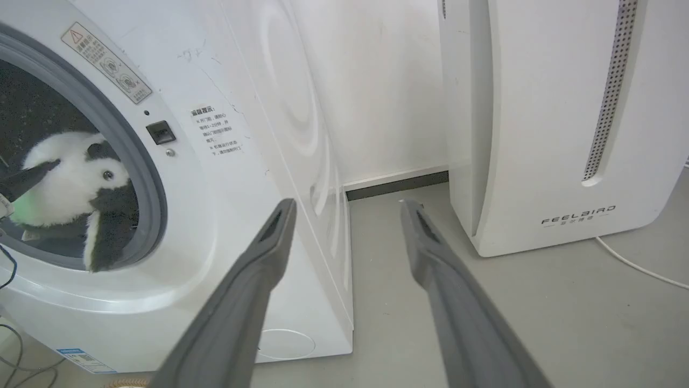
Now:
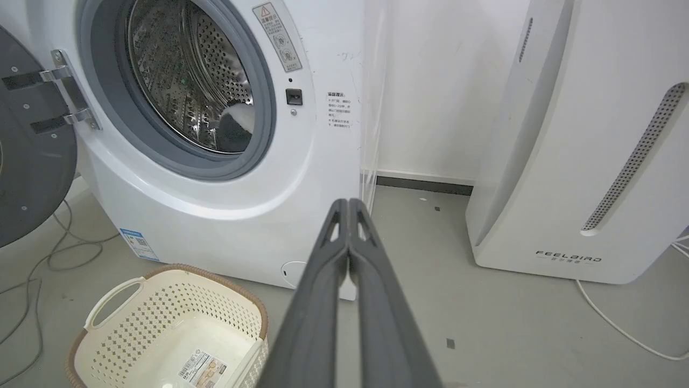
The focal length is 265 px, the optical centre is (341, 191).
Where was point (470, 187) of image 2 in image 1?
[446, 172]
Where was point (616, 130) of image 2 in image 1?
[581, 51]
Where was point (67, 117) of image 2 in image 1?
out of view
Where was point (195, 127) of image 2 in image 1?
hidden
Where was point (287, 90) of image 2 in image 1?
[149, 127]
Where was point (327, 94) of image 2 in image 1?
[191, 114]
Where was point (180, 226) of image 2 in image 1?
[114, 329]
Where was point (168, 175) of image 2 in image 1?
[74, 275]
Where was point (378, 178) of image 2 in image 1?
[348, 193]
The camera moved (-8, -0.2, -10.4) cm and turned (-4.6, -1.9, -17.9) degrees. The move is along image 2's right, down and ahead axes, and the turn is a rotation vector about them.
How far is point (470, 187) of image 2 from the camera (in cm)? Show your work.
In image 1: (446, 172)
Lens distortion: small
Corrected for the turn = (446, 172) rotated by (4.6, 1.9, 17.9) degrees = (461, 186)
Parallax in x = 461 − 470 = -9 px, too small to triangulate
Depth ≈ 93.6 cm
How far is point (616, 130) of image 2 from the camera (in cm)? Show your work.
In image 1: (581, 51)
Lens distortion: too large to triangulate
Depth ≈ 41.6 cm
